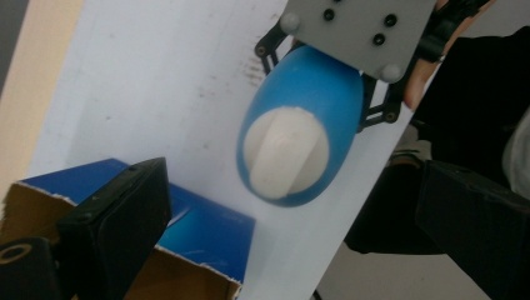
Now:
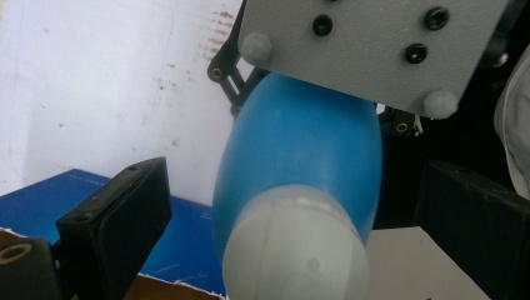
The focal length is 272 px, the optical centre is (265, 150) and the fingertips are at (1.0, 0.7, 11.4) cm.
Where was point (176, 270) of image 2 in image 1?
[202, 255]
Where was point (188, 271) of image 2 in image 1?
[211, 257]
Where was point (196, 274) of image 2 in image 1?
[219, 260]
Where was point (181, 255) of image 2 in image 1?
[206, 244]
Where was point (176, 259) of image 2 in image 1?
[202, 246]
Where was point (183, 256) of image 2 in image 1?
[207, 245]
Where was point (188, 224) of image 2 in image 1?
[211, 220]
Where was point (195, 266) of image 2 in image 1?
[218, 255]
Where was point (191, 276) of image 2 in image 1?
[215, 262]
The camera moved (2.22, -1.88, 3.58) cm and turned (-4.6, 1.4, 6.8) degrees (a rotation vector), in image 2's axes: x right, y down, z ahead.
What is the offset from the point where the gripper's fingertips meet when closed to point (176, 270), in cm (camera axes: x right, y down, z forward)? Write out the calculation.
Match in image 1: (202, 255)
Lens distortion: small
Without the rotation = (202, 255) rotated by (4.6, -1.4, -6.8) degrees = (208, 238)
Shift in x = 208 - 176 = 32 px
Pixels from centre = 208 - 265 = -57 px
Depth = (focal length * move right - pixels from centre * move ahead) / shift = (272 * 2.22 - (-57) * 3.58) / 32 = (603.84 - (-204.06)) / 32 = 807.9 / 32 = 25.2 cm
Right of the camera = (x - centre x) * depth / focal length = (176 - 265) * 25.2 / 272 = -8.2 cm
Down from the camera = (y - centre y) * depth / focal length = (270 - 150) * 25.2 / 272 = 11.1 cm
From the fingertips = (right, down, depth) - fingertips = (-8.2, 11.1, 25.2) - (1.0, 0.7, 11.4) = (-9.2, 10.4, 13.8) cm
Would the fingertips close on that exact spot? no
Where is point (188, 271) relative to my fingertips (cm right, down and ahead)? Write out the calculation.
Match in image 1: (211, 257)
Lens distortion: small
Without the rotation = (211, 257) rotated by (4.6, -1.4, -6.8) degrees = (217, 239)
Shift in y = 239 - 271 = -32 px
Pixels from centre = 239 - 150 = 89 px
Depth = (focal length * move down - pixels from centre * move ahead) / shift = (272 * (-1.88) - 89 * 3.58) / (-32) = (-511.36 - 318.62) / (-32) = -829.98 / (-32) = 25.9 cm
Right of the camera: about -7.4 cm
Down from the camera: about 11.7 cm
From the fingertips = (right, down, depth) - fingertips = (-7.4, 11.7, 25.9) - (1.0, 0.7, 11.4) = (-8.4, 11.0, 14.5) cm
Would the fingertips close on that exact spot? no
